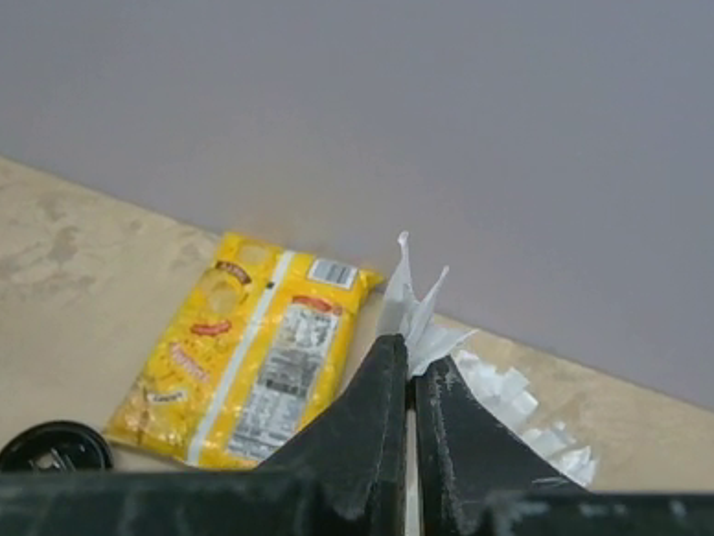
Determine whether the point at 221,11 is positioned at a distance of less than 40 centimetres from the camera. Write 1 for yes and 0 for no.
0
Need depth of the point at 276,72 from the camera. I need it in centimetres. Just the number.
58.3
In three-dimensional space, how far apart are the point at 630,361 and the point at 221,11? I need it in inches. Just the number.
18.4
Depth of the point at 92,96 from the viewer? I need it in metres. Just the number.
0.696
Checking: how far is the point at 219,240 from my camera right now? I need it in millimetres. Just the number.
765
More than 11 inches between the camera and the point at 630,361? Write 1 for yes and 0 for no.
1
